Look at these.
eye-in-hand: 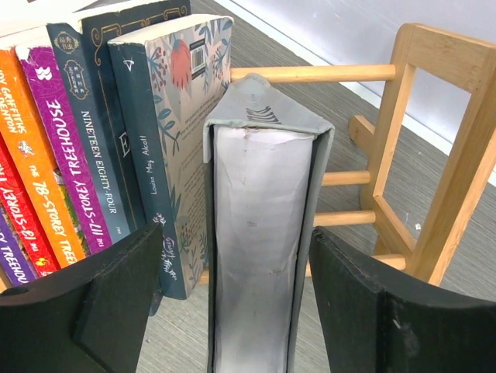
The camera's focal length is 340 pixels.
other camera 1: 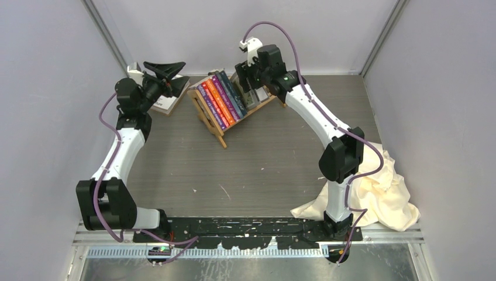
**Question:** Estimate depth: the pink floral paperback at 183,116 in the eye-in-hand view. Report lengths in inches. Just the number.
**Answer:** 8.7

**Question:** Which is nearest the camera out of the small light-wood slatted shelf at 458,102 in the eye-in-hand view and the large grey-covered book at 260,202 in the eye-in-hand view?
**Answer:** large grey-covered book

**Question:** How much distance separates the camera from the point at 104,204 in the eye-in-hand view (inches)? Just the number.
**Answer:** 7.9

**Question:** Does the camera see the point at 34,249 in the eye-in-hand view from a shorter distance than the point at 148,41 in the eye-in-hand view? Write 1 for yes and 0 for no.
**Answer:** 0

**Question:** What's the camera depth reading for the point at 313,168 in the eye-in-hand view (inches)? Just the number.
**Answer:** 4.2

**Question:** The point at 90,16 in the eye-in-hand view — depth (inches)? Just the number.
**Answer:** 6.1

